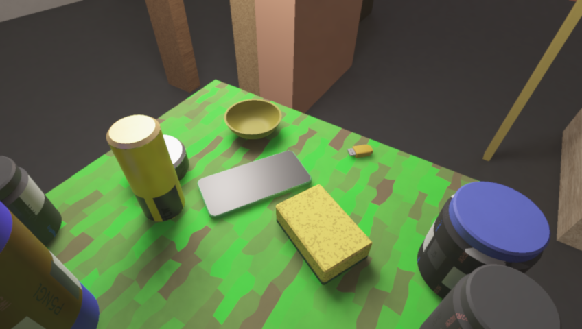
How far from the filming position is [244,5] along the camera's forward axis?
5.631 ft

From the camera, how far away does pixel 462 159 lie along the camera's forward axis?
1.736 m

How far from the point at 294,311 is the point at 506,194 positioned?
24.2cm

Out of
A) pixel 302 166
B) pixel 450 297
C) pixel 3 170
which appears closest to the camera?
pixel 450 297

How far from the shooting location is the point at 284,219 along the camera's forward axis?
15.45 inches

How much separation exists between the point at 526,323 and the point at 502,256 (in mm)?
66

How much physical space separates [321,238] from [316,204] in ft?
0.155

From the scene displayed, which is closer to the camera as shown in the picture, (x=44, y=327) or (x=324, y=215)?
(x=44, y=327)

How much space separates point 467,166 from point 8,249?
1.841 m

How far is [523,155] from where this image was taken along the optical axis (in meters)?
1.763

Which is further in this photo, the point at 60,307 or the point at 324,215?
the point at 324,215

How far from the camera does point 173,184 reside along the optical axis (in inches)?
15.55

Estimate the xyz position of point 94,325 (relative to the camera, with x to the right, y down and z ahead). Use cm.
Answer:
(-19.5, 16.0, 32.8)

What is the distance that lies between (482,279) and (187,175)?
38.0cm

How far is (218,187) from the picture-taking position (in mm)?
452

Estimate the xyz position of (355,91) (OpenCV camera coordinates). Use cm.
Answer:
(42.0, -47.9, 216.3)

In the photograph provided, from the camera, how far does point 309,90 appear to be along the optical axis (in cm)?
191.7

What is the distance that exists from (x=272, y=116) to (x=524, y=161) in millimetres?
1722

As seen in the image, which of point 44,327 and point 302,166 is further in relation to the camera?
point 302,166

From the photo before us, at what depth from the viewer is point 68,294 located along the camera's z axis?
0.946 feet

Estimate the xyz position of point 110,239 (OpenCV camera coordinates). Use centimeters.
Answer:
(-21.9, 9.1, 40.2)

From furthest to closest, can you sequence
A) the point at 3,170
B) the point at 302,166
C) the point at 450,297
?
the point at 302,166, the point at 3,170, the point at 450,297

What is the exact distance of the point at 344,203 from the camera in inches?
17.59
